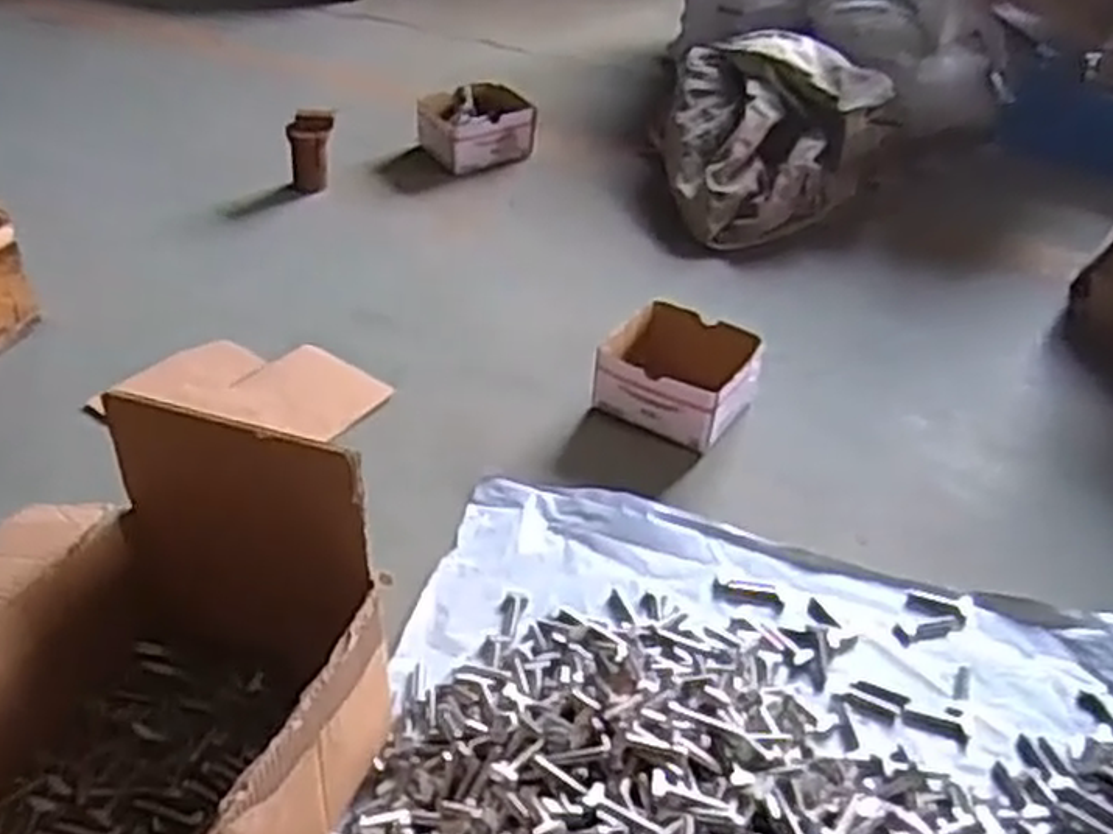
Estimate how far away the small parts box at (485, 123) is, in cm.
183.2
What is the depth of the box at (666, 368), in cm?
124.5
